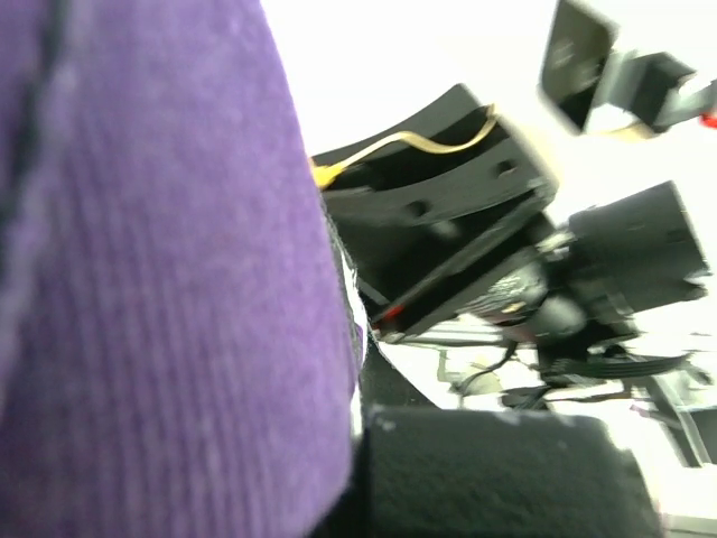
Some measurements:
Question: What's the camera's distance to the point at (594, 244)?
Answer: 0.202 m or so.

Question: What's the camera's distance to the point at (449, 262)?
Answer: 0.175 m or so.

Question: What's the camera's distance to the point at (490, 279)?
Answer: 0.179 m or so.

